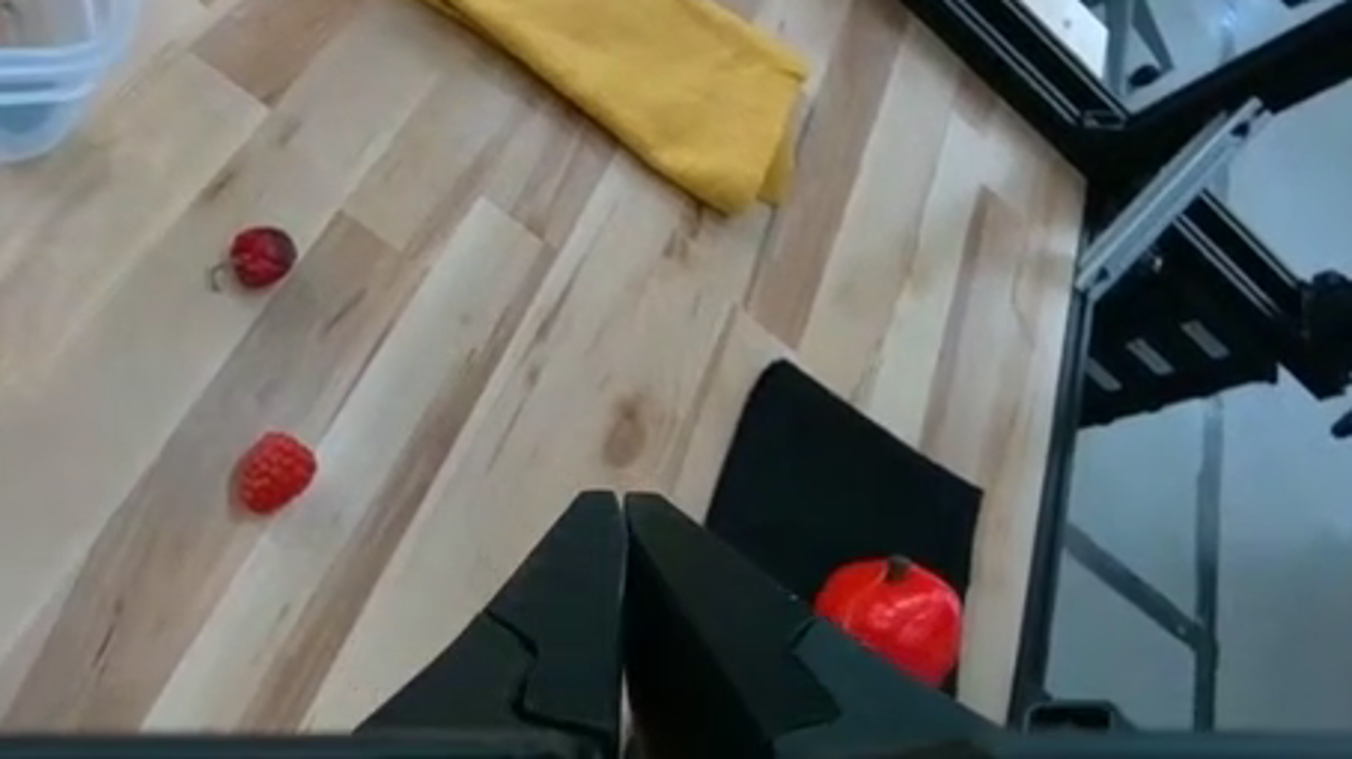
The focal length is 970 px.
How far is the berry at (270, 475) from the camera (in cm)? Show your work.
Real size ≈ 2.7 cm
Edge pixels: (242, 504), (301, 445)
Size in the image = √((301 − 242)² + (504 − 445)²) = 83 px
Distance from the camera = focal length × real size ÷ size in the image = 970 × 2.7 ÷ 83 = 31.6 cm
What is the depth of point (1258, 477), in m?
2.496
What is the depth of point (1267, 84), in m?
0.602
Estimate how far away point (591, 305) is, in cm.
43.4
